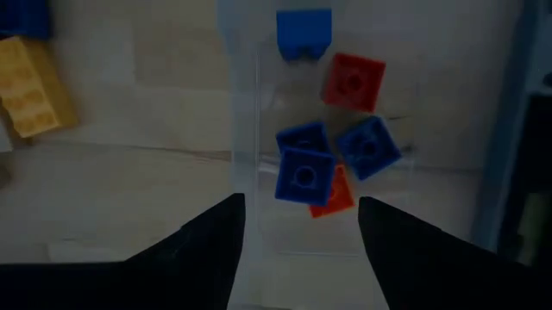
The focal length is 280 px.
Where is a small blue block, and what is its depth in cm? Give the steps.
Position in the image: (368, 150)
Opposite edges: (345, 161), (389, 135)
Size in pixels = sqrt((389 - 345)^2 + (161 - 135)^2) = 51 px
True size ≈ 3.3 cm
Depth = focal length * true size / size in pixels = 280 * 3.3 / 51 = 18.1 cm
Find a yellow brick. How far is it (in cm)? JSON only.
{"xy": [37, 104], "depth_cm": 19.5}
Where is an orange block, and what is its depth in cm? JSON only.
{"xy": [341, 201], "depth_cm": 19.4}
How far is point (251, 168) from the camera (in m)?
0.218
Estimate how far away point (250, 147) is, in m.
0.215
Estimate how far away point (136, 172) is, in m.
0.224
